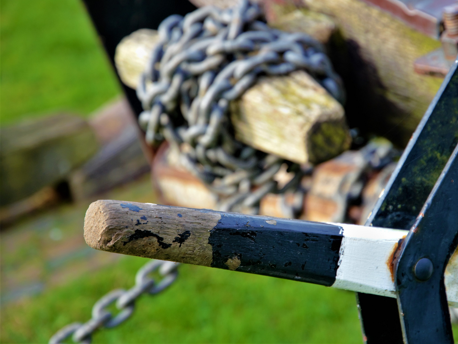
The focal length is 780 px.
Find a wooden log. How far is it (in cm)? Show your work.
Position in the image: (268, 108)
Edge pixels: (117, 49), (349, 142)
Size in the image = √((349 - 117)² + (142 - 49)²) = 250 px
Real size ≈ 38.0 cm
Depth = focal length · real size / size in the image = 780 · 38.0 / 250 = 118.6 cm
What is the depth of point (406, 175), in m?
0.914
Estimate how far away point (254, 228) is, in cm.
81.6
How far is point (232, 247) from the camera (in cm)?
81.0
